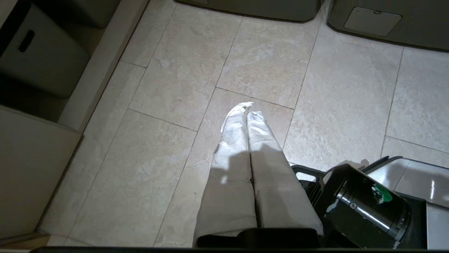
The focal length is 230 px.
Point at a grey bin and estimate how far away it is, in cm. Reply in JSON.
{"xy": [38, 56], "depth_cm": 81.5}
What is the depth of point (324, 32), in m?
0.984
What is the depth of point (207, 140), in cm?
93.0
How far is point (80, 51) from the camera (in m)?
0.987
